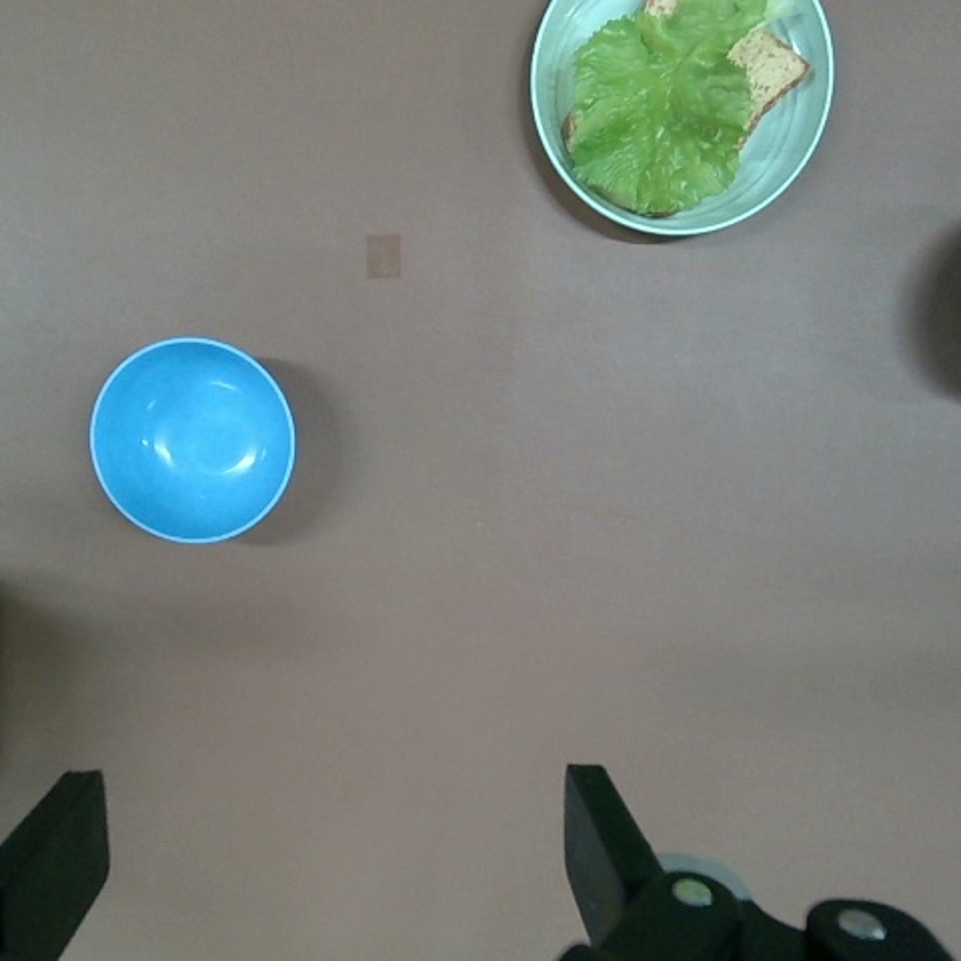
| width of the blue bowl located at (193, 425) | 13.2 centimeters |
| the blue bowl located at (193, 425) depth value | 55.1 centimeters |
